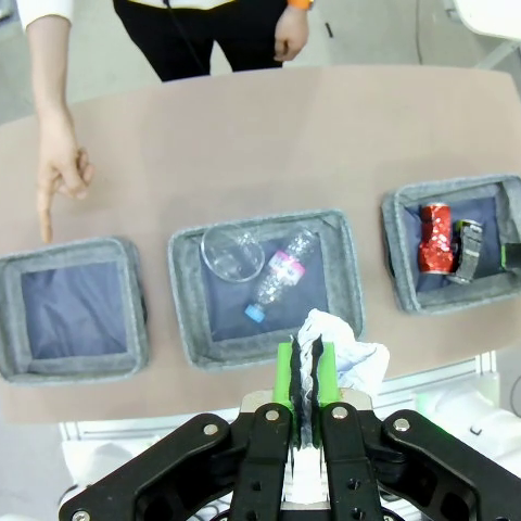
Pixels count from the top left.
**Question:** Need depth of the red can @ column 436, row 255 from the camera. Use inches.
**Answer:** 25.3in

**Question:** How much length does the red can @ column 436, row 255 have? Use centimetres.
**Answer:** 12.3cm

